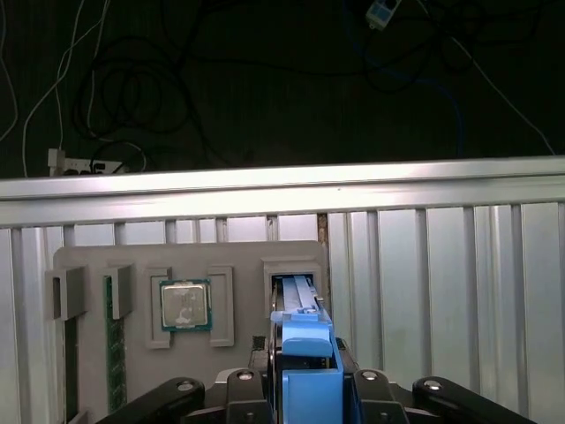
Depth estimate for the spot seen at (301, 331), please. Report lengths in inches.
The camera is 5.1 inches from the spot seen at (301, 331).

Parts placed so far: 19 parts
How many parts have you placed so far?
I have placed 19 parts so far.

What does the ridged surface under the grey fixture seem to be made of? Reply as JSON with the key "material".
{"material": "metal"}

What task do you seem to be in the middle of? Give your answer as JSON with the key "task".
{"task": "handling computer parts at a grey fixture"}

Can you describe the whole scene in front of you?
A grey fixture sits on a ridged, silvery metal surface, holding a square processor chip and a thin green strip that looks like a memory stick. Black and blue gripper parts reach in from the bottom of the view. Beyond the metal edge is a dark area with loose cables and a white power strip.

Find which of the surface at (305, 62) and the processor chip seen at (184, 305) lies farther from the camera.
The more distant is the surface at (305, 62).

what is distance of the memory stick seen at (113, 352) to the camera
Report lengths in inches.
It's about 9.7 inches away.

